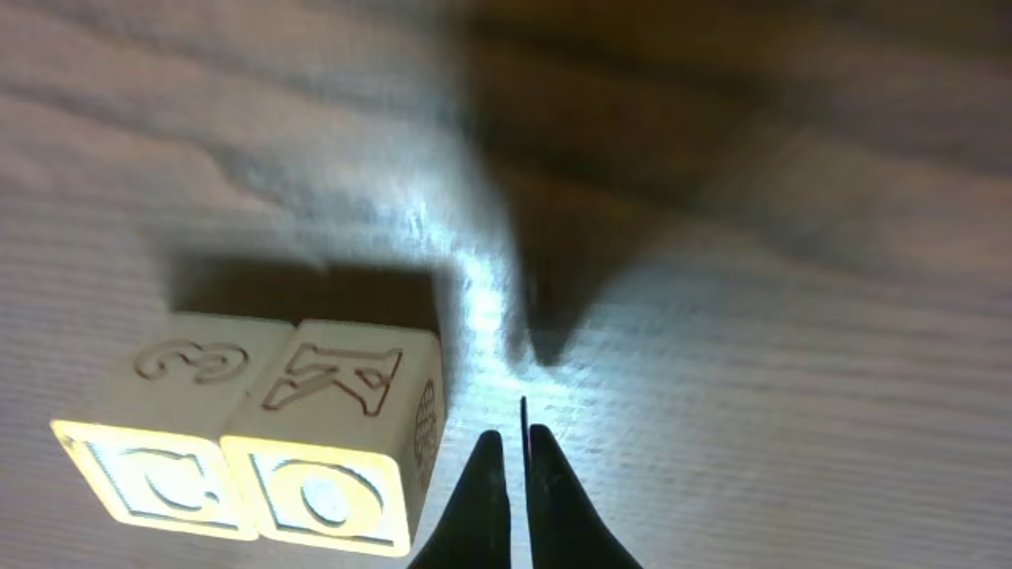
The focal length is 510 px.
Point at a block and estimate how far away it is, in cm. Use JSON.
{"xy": [138, 440], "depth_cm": 8.4}
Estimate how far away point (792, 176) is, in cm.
7.7
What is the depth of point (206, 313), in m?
0.108
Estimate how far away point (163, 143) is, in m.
0.088
